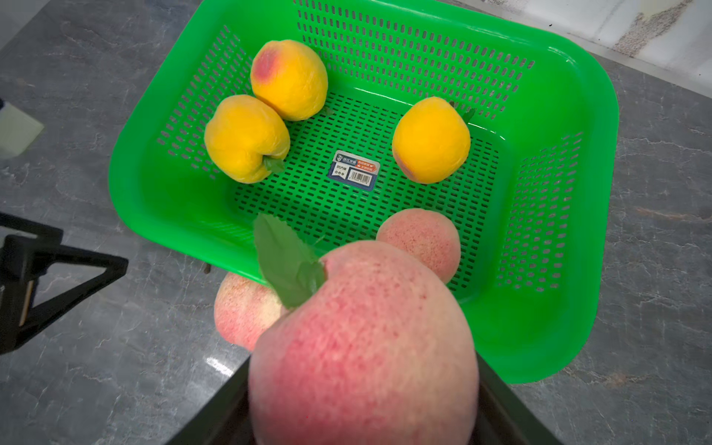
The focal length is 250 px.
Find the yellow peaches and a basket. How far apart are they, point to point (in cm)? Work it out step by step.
Yellow peaches: pixel (247, 138), depth ≈ 23.1 cm
Basket: pixel (570, 215), depth ≈ 19.2 cm
Gap across the image ≈ 27.5 cm
Depth gap = 23.1 - 19.2 = 3.9 cm
Total distance = sqrt(gap across the image^2 + depth gap^2) = sqrt(27.5^2 + 3.9^2) = 27.8 cm
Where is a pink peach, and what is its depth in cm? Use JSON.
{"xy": [366, 347], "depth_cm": 5.9}
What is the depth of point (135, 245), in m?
0.288
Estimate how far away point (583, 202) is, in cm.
18.6
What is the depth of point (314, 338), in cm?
6.1
